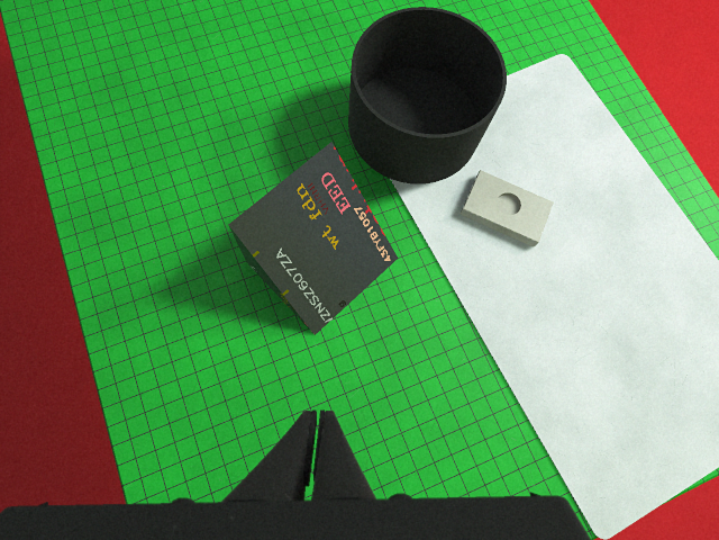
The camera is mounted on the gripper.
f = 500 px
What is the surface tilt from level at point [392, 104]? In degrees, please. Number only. 0
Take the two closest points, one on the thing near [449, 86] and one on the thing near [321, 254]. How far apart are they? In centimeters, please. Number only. 4
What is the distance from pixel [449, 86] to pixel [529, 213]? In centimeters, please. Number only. 14
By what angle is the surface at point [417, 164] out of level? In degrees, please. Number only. 90
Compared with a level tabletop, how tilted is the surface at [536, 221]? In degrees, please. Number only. 0
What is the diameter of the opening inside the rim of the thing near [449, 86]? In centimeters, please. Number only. 11
